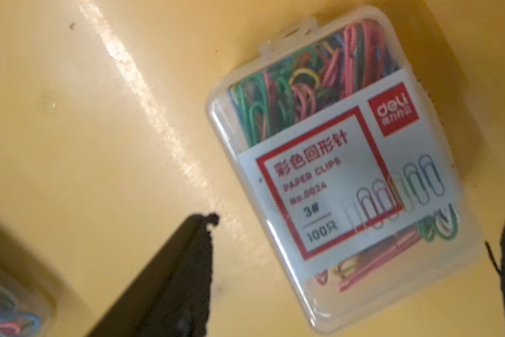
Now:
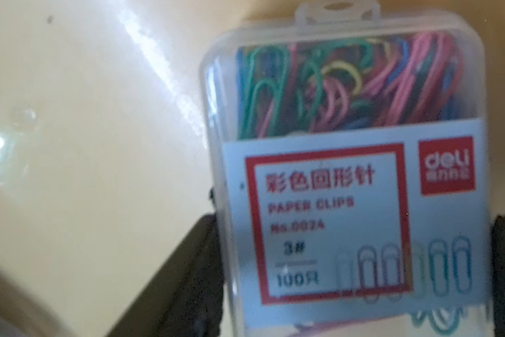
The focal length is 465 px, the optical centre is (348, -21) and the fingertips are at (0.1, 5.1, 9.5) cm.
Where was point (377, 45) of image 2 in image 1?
[319, 46]
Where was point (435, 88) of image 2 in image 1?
[370, 62]
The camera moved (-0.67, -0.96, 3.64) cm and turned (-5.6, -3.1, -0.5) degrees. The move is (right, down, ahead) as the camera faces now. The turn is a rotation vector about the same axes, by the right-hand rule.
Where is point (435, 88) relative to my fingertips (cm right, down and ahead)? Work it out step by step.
Match in image 1: (370, 62)
Lens distortion: small
Corrected for the turn = (370, 62) rotated by (5.6, 3.1, 0.5) degrees = (394, 16)
Shift in y = 16 - 88 = -72 px
Pixels from centre = 16 - (-21) = 37 px
Depth = (focal length × move down - pixels from centre × move ahead) / shift = (465 × (-0.96) - 37 × 3.64) / (-72) = (-446.4 - 134.68) / (-72) = -581.08 / (-72) = 8.1 cm
Right of the camera = (x - centre x) × depth / focal length = (435 - 348) × 8.1 / 465 = 1.5 cm
Down from the camera = (y - centre y) × depth / focal length = (88 - (-21)) × 8.1 / 465 = 1.9 cm
From the fingertips = (right, down, depth) - fingertips = (1.5, 1.9, 8.1) - (0.1, 5.1, 9.5) = (1.4, -3.2, -1.4) cm
Would closing now pinch that exact spot? no
